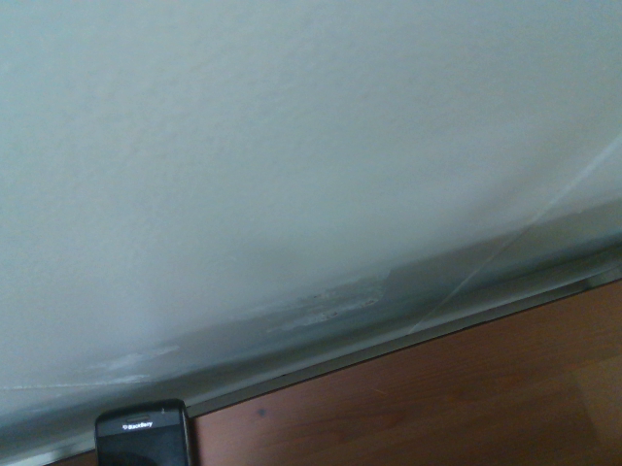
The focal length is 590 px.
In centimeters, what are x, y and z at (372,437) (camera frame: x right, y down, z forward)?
(3.8, 13.2, 37.1)

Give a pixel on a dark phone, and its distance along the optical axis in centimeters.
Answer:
(142, 436), 36.5 centimeters

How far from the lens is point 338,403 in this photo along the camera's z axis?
377 millimetres

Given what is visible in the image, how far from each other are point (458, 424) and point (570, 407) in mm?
70

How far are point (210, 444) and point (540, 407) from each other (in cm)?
20.8

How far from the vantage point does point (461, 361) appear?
37.8 centimetres

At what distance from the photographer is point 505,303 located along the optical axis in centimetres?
38.9

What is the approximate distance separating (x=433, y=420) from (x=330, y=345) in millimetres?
80

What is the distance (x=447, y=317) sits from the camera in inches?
15.48

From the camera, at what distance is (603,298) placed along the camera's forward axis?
380mm

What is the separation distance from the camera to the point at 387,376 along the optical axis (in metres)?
0.378

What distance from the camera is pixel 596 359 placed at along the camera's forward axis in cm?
37.3

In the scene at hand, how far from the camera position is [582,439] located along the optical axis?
1.194 feet

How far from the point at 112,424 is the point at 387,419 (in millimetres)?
171

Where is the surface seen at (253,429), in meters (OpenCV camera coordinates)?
(-0.038, 0.129, 0.376)
